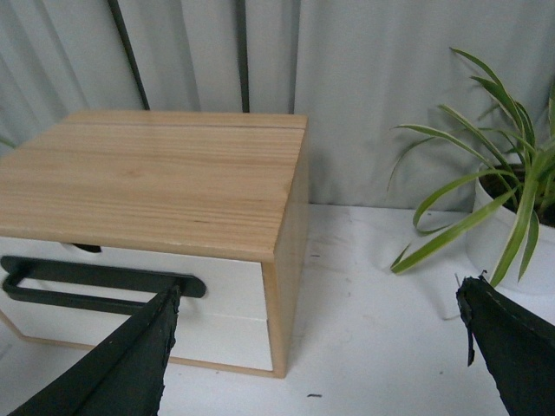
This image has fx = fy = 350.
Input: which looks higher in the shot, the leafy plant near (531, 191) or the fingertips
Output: the leafy plant near (531, 191)
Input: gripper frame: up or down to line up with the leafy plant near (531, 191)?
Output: down
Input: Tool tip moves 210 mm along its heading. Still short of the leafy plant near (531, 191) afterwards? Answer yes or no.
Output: yes
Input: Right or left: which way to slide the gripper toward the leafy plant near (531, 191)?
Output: right
